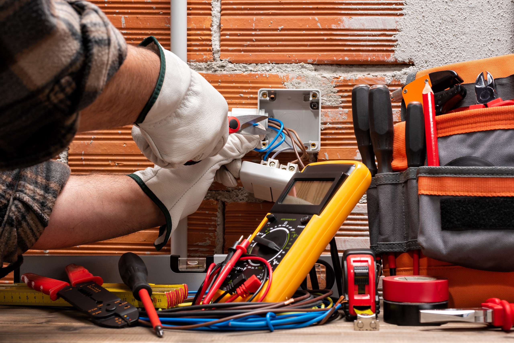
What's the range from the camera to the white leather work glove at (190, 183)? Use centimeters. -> Approximately 79.0 cm
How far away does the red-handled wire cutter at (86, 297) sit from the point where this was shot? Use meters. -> Approximately 0.597 m
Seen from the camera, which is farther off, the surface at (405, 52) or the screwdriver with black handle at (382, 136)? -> The surface at (405, 52)
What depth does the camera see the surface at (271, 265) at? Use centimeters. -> Approximately 58.2 cm
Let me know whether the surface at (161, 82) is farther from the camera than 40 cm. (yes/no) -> Yes
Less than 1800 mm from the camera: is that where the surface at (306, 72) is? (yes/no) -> Yes
